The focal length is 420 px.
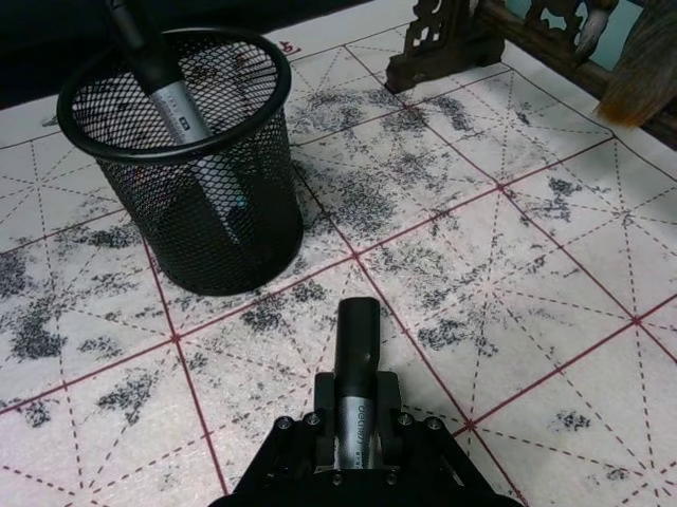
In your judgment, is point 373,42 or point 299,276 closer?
point 299,276

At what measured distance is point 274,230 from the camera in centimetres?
20.5

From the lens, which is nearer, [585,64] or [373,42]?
[585,64]

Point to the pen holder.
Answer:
(202, 211)

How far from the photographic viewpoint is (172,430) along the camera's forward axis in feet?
0.596

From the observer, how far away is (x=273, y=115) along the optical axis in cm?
15.3

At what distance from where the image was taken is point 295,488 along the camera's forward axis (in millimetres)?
107

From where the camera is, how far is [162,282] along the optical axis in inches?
8.83

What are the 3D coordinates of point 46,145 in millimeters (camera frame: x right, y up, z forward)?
(-205, 76, 287)

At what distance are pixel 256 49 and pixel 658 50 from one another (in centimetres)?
16.7

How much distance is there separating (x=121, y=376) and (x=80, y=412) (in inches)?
0.85

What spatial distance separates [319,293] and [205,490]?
0.102m

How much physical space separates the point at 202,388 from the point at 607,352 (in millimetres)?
192

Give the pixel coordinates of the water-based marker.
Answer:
(359,354)

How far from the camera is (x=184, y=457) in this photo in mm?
175

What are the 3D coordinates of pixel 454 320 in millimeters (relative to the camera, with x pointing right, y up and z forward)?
(57, -33, 208)

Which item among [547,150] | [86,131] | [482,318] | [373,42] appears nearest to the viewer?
[86,131]

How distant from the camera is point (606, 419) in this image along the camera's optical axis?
0.179m

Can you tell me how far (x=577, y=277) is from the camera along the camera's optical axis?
8.65 inches
